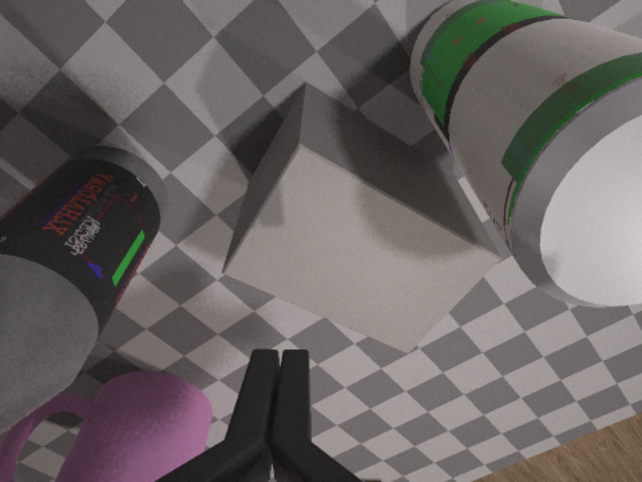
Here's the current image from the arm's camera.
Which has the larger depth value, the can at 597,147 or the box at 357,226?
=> The box
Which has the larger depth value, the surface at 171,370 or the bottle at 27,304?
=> The surface at 171,370
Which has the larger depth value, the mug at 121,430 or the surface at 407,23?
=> The mug at 121,430
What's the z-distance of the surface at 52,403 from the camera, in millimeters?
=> About 265 millimeters
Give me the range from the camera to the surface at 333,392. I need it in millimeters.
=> About 317 millimeters
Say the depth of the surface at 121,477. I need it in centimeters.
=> About 24.6 centimeters
